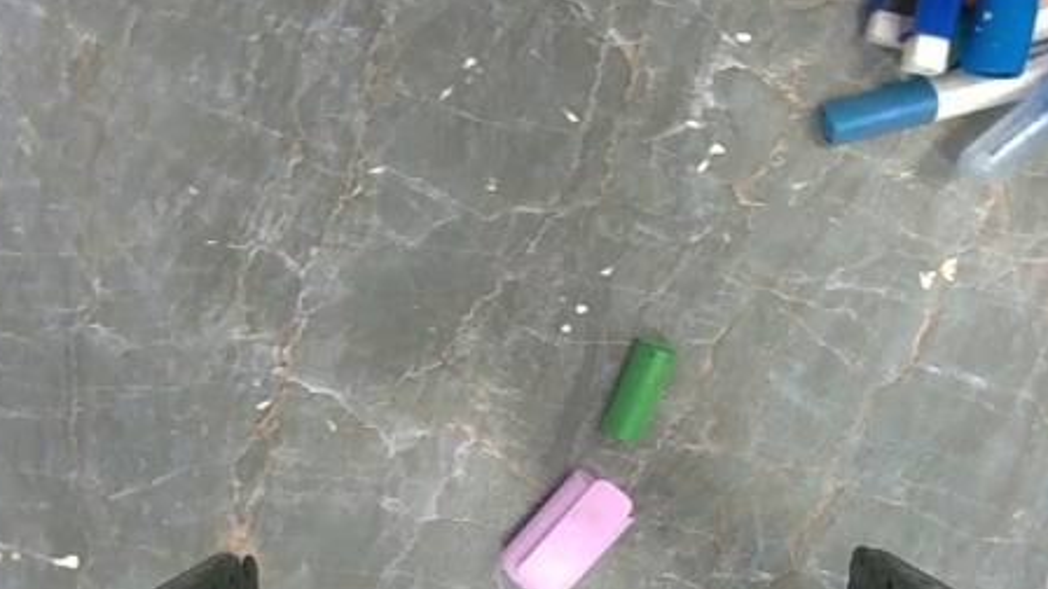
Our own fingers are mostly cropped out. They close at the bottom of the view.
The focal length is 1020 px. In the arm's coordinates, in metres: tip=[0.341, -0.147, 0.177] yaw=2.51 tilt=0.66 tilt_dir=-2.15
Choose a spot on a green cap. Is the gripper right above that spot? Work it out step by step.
Green cap: at (651, 358)
Going straight down, the gripper lands at: (573, 383)
Gap right in the image ≈ 0.024 m
Gap up in the image ≈ 0.009 m
Image right, in the arm's axes = (cos(yaw), sin(yaw)) = (cos(2.51), sin(2.51)) = (-0.807, 0.590)
Image up, in the arm's axes = (-sin(yaw), cos(yaw)) = (-0.590, -0.807)
Move = gap right × image right + gap up × image up = 0.024 × (-0.807, 0.590) + 0.009 × (-0.590, -0.807) = (-0.025, 0.007) m
Target = tip + move = (0.341, -0.147) + (-0.025, 0.007) = (0.316, -0.140) m
Length of the move = √((-0.025)² + 0.007²) = 0.026 m
Lined up (within 0.02 m)? 0.026 ≥ 0.02, so no
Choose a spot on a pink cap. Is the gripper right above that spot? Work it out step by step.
Pink cap: at (562, 543)
Going straight down, the gripper lands at: (573, 383)
Gap right in the image ≈ -0.002 m
Gap up in the image ≈ -0.046 m
Image right, in the arm's axes = (cos(yaw), sin(yaw)) = (cos(2.51), sin(2.51)) = (-0.807, 0.590)
Image up, in the arm's axes = (-sin(yaw), cos(yaw)) = (-0.590, -0.807)
Move = gap right × image right + gap up × image up = -0.002 × (-0.807, 0.590) + (-0.046) × (-0.590, -0.807) = (0.029, 0.036) m
Target = tip + move = (0.341, -0.147) + (0.029, 0.036) = (0.370, -0.111) m
Length of the move = √(0.029² + 0.036²) = 0.046 m
Lined up (within 0.02 m)? 0.046 ≥ 0.02, so no
